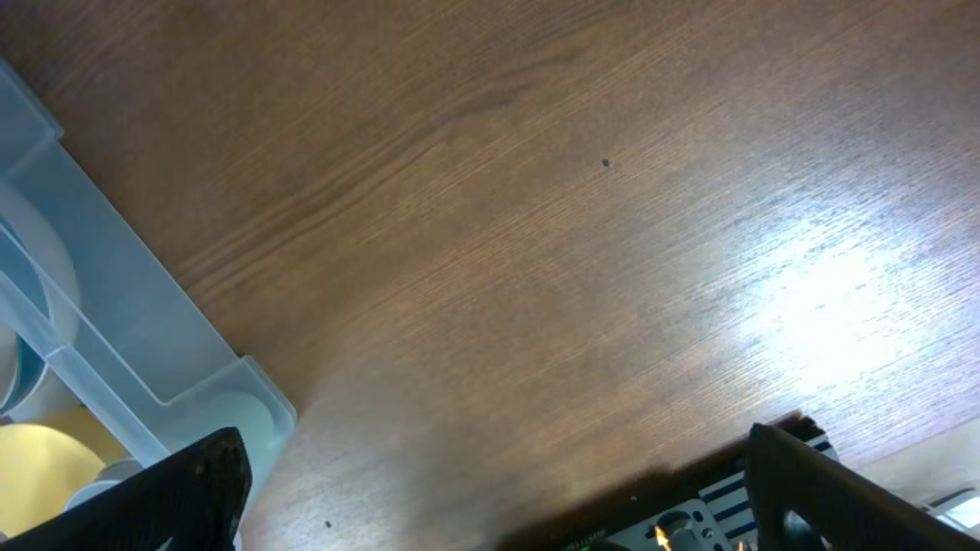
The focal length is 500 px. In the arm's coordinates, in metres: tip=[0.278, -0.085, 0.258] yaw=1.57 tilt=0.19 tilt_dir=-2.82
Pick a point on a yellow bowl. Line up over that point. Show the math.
Yellow bowl: pixel (49, 466)
Spot straight below the gripper: (510, 230)
Offset right in the image ≈ -0.330 m
Offset up in the image ≈ -0.168 m
Image right, in the arm's axes = (cos(yaw), sin(yaw)) = (cos(1.57), sin(1.57)) = (0.001, 1.000)
Image up, in the arm's axes = (-sin(yaw), cos(yaw)) = (-1.000, 0.001)
Move = offset right × image right + offset up × image up = -0.330 × (0.001, 1.000) + (-0.168) × (-1.000, 0.001) = (0.168, -0.330) m
Target = tip + move = (0.278, -0.085) + (0.168, -0.330) = (0.446, -0.415) m
Length of the move = √(0.168² + (-0.330)²) = 0.370 m
Already lined up (within 0.02 m)? 0.370 ≥ 0.02, so no
